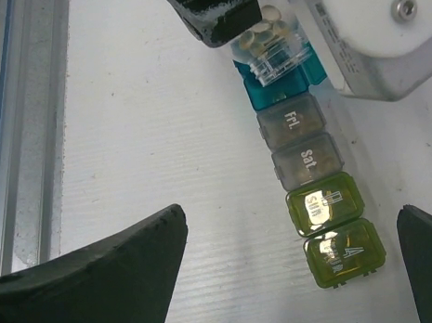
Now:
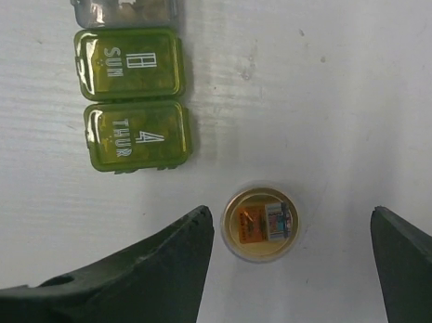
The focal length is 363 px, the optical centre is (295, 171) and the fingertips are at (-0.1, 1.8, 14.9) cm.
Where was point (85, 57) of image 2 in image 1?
[295, 209]
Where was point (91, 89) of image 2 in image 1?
[303, 229]
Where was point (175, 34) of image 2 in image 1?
[347, 174]
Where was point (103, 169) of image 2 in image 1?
[326, 285]
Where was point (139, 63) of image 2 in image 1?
[331, 201]
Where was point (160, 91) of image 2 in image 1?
[349, 216]
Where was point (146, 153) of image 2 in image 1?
[353, 264]
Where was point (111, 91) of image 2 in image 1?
[316, 226]
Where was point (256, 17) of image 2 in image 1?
[391, 146]
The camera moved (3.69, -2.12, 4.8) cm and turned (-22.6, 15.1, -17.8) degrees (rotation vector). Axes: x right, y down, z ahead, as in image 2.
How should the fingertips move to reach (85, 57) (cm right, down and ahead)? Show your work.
Match in image 1: (295, 209)
Lens distortion: small
Corrected for the turn = (295, 209) rotated by (22.6, -15.1, 17.8) degrees = (206, 45)
Shift in x = 206 - 85 = 121 px
Pixels from centre = 206 - 295 = -89 px
Depth = (focal length * move right - pixels from centre * move ahead) / shift = (363 * 3.69 - (-89) * 4.8) / 121 = (1339.47 - (-427.2)) / 121 = 1766.67 / 121 = 14.6 cm
Right of the camera ~ -8.6 cm
Down from the camera ~ -4.7 cm
Offset = (right, down, depth) - fingertips = (-8.6, -4.7, 14.6) - (-0.1, 1.8, 14.9) = (-8.5, -6.5, -0.3) cm
Between the fingers? no
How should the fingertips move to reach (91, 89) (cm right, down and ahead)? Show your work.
Match in image 1: (303, 229)
Lens distortion: small
Corrected for the turn = (303, 229) rotated by (22.6, -15.1, 17.8) degrees = (209, 69)
Shift in x = 209 - 91 = 118 px
Pixels from centre = 209 - 295 = -86 px
Depth = (focal length * move right - pixels from centre * move ahead) / shift = (363 * 3.69 - (-86) * 4.8) / 118 = (1339.47 - (-412.8)) / 118 = 1752.27 / 118 = 14.8 cm
Right of the camera = (x - centre x) * depth / focal length = (91 - 295) * 14.8 / 363 = -8.3 cm
Down from the camera = (y - centre y) * depth / focal length = (89 - 171) * 14.8 / 363 = -3.3 cm
Offset = (right, down, depth) - fingertips = (-8.3, -3.3, 14.8) - (-0.1, 1.8, 14.9) = (-8.2, -5.1, -0.1) cm
Between the fingers? no
